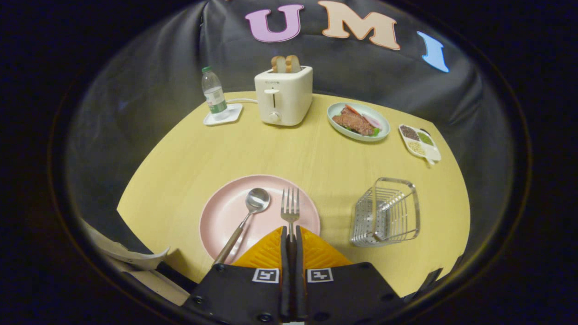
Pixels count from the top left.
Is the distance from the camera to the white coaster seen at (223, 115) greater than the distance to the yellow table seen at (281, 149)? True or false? true
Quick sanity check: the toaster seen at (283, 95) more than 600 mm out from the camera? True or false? false
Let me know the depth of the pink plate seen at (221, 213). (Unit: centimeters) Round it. 26
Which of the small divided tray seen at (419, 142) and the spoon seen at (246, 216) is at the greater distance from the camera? small divided tray
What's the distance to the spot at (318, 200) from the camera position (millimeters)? 277
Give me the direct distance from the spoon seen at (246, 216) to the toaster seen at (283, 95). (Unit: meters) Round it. 0.32
